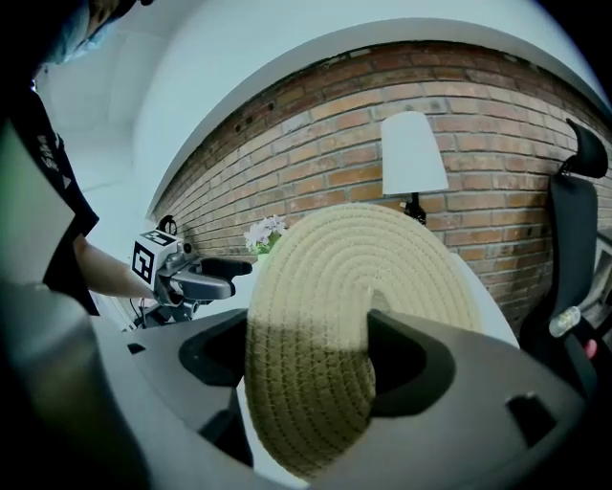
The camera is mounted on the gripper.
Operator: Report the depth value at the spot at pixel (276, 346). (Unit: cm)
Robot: 6.5 cm.
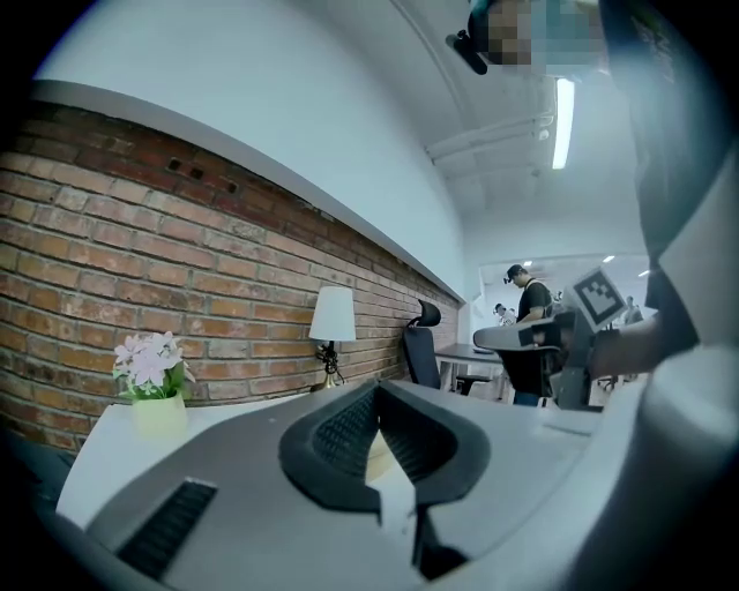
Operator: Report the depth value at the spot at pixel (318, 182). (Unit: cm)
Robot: 49.7 cm.
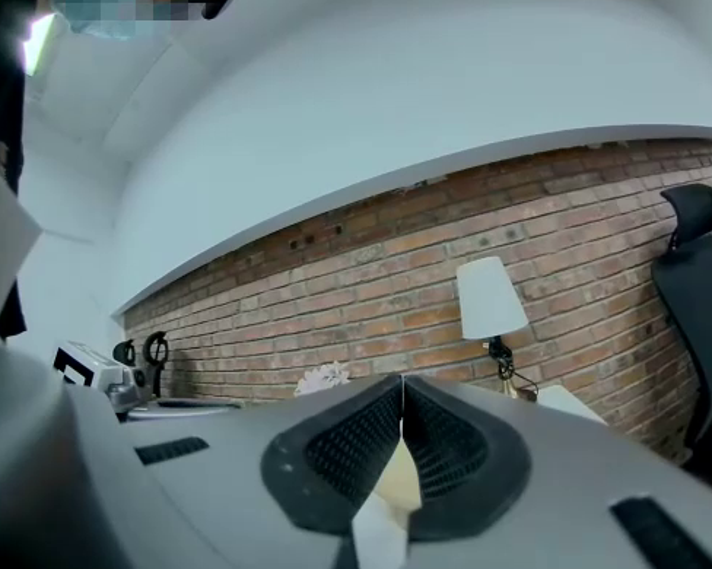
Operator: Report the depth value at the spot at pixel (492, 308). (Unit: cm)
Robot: 42.0 cm.
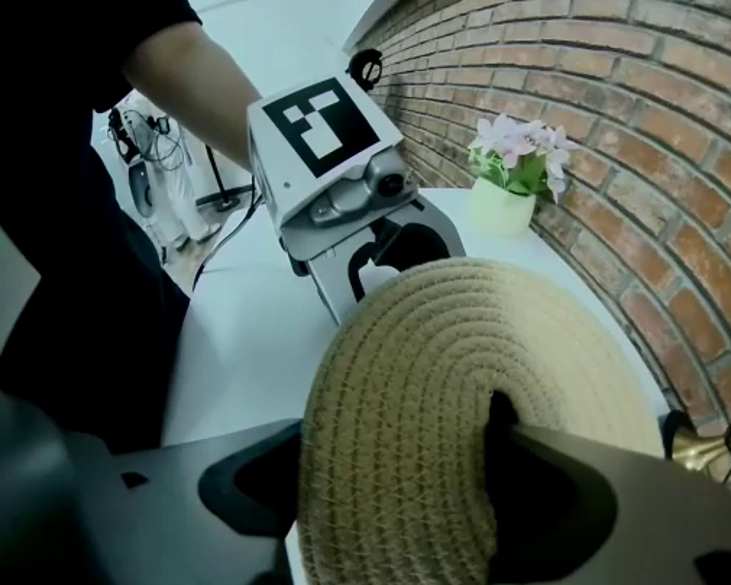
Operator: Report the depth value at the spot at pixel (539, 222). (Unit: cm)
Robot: 36.2 cm.
